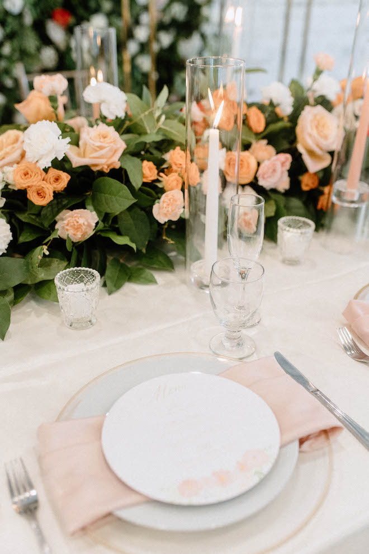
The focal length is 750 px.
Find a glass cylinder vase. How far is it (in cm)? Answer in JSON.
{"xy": [210, 158], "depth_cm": 114.8}
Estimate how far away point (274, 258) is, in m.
1.372
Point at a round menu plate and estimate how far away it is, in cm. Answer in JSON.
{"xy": [190, 438], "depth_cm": 85.9}
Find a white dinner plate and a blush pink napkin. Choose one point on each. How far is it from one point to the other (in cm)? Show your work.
White dinner plate: pixel (160, 510), depth ~ 79.1 cm
Blush pink napkin: pixel (107, 492), depth ~ 80.3 cm
Offset across the image ~ 5.9 cm
Depth offset = 80.3 - 79.1 = 1.2 cm
Distance = sqrt(offset across the image**2 + depth offset**2) = sqrt(5.9**2 + 1.2**2) = 6.0 cm
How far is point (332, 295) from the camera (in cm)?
123.1
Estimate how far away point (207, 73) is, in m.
1.122
